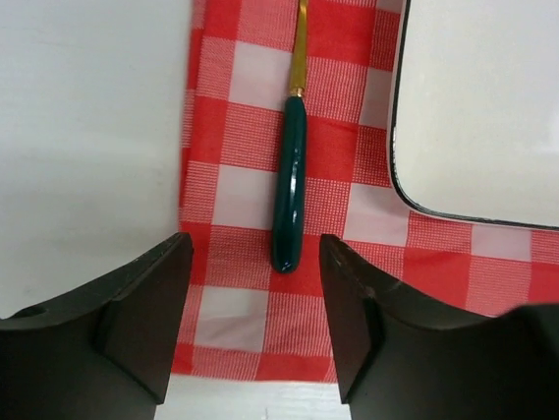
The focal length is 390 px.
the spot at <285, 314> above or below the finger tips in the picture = below
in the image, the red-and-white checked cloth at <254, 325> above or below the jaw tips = below
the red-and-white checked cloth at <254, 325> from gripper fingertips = 0.050 meters
